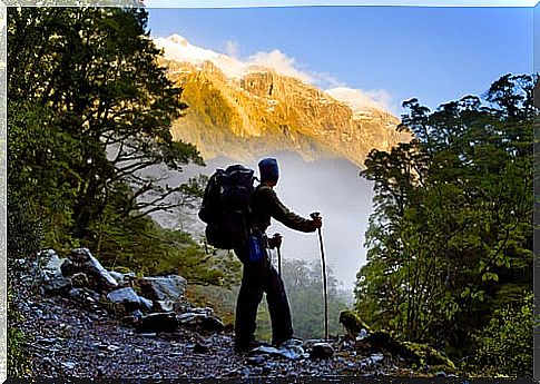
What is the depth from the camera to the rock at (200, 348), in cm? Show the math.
Edge pixels: (193, 347), (209, 349)
True span across the view: about 7.8 cm
Apparent span = sqrt((209 - 193)^2 + (349 - 347)^2) = 16 px
Focal length: about 760 px
Distance = focal length * true span / apparent span = 760 * 7.8 / 16 = 370.5 cm
